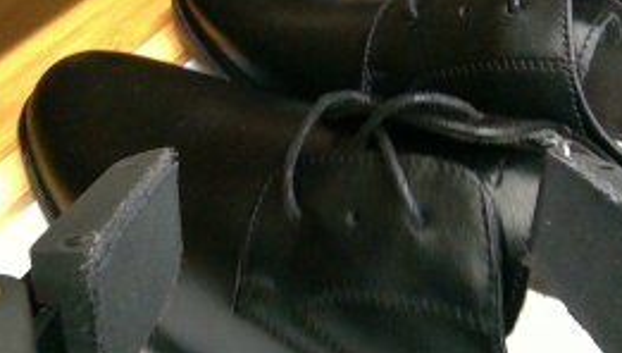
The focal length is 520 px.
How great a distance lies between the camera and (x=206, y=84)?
189 millimetres

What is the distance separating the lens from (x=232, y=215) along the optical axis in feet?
0.490

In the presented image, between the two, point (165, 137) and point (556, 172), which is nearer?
point (556, 172)

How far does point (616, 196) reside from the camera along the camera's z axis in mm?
74

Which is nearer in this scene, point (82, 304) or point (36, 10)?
point (82, 304)

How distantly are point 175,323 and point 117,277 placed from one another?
94 mm

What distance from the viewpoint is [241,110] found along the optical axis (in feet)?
0.568

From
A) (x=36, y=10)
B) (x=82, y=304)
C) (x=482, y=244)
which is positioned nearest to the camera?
(x=82, y=304)

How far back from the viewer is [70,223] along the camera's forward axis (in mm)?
72

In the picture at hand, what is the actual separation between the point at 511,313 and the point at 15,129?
222 millimetres

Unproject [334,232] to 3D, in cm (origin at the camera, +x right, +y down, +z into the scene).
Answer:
(0.6, 1.5, 13.8)

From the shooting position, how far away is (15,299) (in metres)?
0.063

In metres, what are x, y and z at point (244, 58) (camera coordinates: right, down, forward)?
(-0.031, -0.054, 0.234)

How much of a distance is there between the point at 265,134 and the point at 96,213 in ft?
0.299

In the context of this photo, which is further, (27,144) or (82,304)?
(27,144)

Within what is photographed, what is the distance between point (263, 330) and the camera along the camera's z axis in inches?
5.72

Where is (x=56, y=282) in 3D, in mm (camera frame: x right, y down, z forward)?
(-32, 13, 66)

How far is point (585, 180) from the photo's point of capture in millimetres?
81

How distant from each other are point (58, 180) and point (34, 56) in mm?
110

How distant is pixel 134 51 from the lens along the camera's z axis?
0.268 meters

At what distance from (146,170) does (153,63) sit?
5.09 inches

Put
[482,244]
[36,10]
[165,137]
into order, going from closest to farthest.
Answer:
[482,244] → [165,137] → [36,10]

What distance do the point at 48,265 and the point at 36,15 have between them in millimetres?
263
